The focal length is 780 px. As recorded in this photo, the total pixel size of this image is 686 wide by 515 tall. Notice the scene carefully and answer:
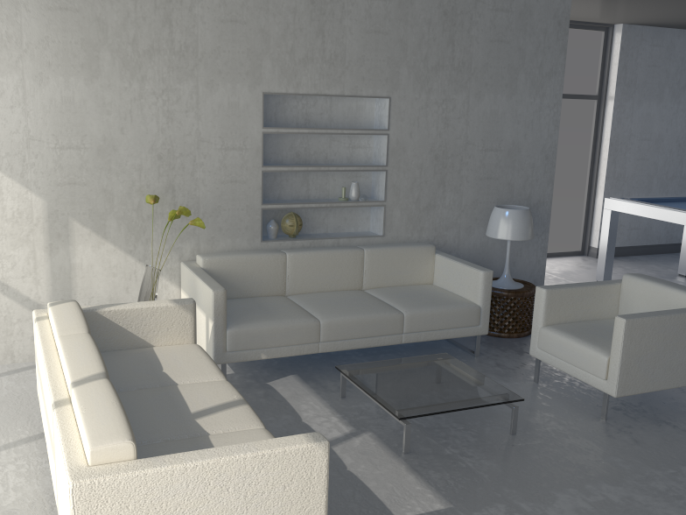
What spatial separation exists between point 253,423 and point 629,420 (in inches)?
87.4

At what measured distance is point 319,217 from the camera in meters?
5.64

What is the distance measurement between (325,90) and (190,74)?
36.1 inches

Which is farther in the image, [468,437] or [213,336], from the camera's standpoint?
[213,336]

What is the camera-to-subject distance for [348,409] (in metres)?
4.23

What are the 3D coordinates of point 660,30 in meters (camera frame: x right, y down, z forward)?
(3.41, -2.44, 8.38)

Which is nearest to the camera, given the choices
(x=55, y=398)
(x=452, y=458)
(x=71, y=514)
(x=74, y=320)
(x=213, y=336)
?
(x=71, y=514)

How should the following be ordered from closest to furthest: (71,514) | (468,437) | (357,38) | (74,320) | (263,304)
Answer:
(71,514) → (74,320) → (468,437) → (263,304) → (357,38)

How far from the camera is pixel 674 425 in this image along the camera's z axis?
417cm

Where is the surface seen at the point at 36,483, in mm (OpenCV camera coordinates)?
(-1322, 975, 3328)

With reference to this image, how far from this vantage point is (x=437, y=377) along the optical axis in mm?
4223

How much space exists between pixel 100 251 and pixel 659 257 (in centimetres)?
652

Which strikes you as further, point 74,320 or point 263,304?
point 263,304

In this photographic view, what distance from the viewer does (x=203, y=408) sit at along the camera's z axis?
323 cm

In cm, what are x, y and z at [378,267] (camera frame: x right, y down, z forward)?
(25, 7, 540)

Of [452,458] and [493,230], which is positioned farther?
[493,230]

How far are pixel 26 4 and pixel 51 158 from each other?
0.86 meters

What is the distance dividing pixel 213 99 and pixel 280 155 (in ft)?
2.22

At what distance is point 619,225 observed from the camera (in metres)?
8.71

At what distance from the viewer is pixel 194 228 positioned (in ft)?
16.6

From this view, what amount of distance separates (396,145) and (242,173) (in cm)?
115

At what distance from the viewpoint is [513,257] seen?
6.15 meters

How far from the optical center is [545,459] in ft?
12.2
